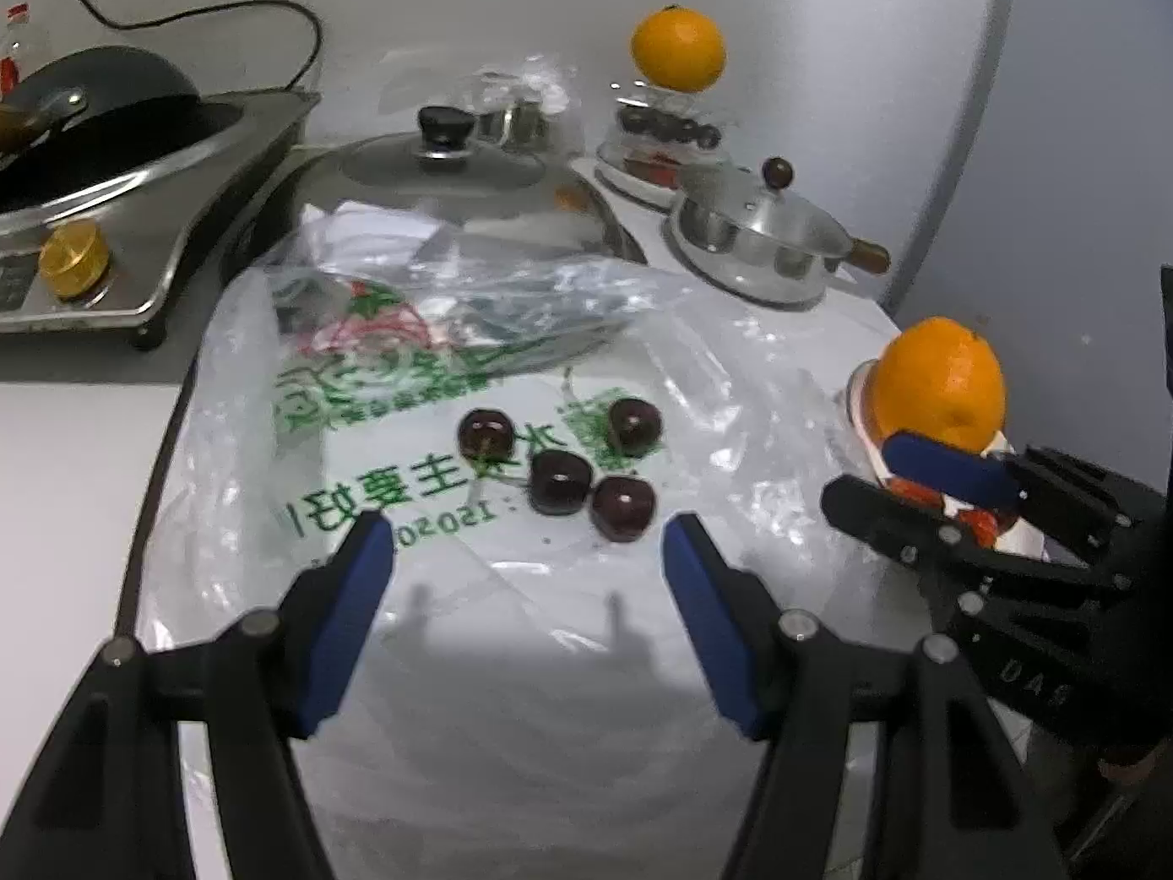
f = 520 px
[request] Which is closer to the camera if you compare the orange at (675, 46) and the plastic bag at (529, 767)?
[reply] plastic bag
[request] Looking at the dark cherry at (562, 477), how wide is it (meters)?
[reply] 0.026
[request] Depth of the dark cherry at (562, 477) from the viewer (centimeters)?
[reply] 21.1
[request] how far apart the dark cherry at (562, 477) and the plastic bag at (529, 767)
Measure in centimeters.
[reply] 11.6
